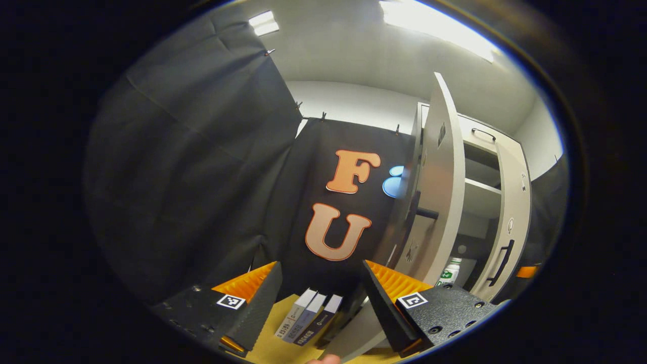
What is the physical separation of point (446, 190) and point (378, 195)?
74.0 cm

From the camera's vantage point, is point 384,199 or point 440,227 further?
point 384,199

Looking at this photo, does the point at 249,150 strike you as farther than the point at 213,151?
Yes

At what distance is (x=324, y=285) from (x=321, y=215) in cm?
47.1

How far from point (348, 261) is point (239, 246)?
0.576m

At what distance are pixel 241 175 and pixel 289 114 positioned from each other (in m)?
0.645

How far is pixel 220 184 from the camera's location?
22.69 inches

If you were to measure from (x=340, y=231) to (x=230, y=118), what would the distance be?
0.830m

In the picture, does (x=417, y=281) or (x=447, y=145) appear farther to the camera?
(x=447, y=145)

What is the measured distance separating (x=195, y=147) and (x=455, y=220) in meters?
0.692

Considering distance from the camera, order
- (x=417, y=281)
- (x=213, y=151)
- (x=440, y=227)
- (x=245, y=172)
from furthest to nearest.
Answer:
(x=245, y=172) > (x=213, y=151) > (x=440, y=227) > (x=417, y=281)

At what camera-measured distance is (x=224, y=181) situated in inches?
23.45

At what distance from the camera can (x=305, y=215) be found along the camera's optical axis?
2.990 ft

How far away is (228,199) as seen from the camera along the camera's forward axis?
2.055 ft

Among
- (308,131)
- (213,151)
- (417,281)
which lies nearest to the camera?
(417,281)

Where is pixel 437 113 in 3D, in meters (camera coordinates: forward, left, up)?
(0.246, -0.243, 0.170)

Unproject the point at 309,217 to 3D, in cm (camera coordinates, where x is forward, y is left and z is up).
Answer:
(90.1, 7.5, -21.1)

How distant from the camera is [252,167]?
2.479ft

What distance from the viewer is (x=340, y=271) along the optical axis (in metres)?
0.753

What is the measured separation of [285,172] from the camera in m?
0.995

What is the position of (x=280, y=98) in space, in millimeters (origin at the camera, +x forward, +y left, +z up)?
(887, 272, 629)

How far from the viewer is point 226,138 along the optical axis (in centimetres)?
56.5

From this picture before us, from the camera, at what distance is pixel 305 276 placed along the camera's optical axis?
0.782m
